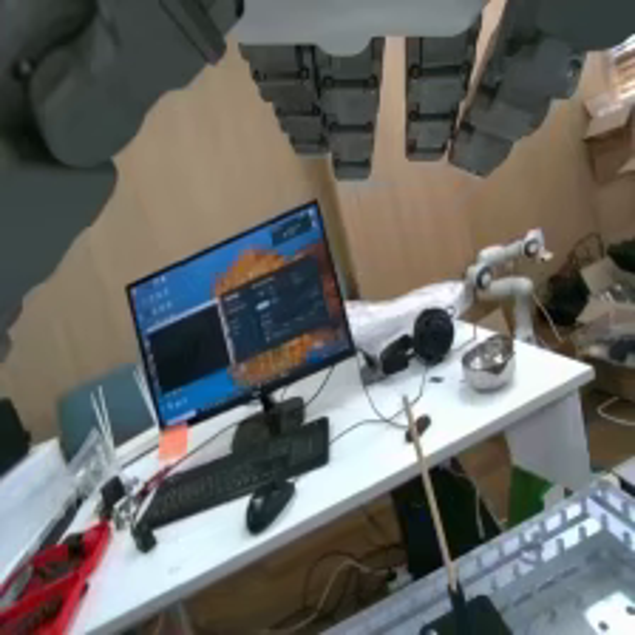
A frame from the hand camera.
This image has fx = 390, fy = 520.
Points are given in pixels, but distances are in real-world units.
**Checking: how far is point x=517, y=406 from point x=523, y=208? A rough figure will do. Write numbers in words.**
two hundred sixty centimetres

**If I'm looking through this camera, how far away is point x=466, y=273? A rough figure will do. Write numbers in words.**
two hundred sixty-nine centimetres

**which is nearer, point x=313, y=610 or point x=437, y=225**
point x=313, y=610

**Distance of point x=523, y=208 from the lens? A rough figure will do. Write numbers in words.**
two hundred ninety-three centimetres

